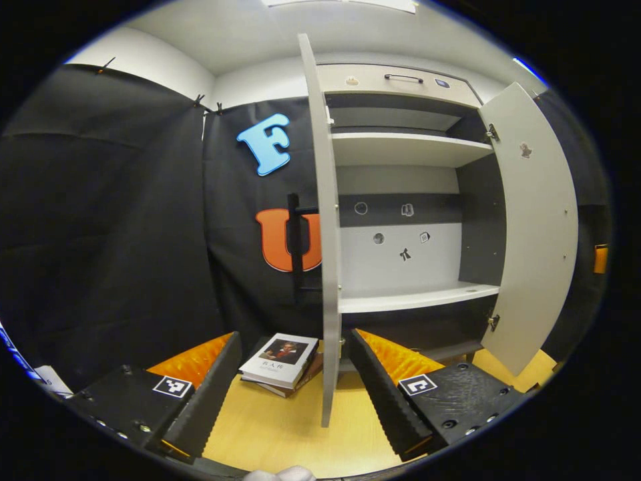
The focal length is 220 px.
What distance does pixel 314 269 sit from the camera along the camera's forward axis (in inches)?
31.41

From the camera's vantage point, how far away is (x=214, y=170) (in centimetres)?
83.3

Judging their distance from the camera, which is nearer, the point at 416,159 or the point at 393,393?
the point at 393,393

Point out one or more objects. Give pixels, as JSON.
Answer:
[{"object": "book", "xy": [281, 361]}]

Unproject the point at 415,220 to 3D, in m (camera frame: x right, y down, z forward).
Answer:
(0.309, -0.075, 0.640)

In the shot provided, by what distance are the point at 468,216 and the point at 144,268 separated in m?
1.124

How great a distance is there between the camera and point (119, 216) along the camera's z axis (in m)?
0.481

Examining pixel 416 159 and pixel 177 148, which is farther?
pixel 177 148

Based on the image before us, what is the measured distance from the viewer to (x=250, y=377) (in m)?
0.455

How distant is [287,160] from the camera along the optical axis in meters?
0.848

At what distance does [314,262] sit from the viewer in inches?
30.96

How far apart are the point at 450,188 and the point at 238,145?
0.886m

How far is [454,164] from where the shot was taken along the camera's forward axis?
53.7cm

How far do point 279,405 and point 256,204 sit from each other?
84.6 cm

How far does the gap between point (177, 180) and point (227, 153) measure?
265 millimetres

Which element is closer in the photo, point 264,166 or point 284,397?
point 284,397

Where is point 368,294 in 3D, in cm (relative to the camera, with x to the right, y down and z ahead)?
(15.2, 18.7, 62.9)

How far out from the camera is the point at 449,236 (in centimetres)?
64.0
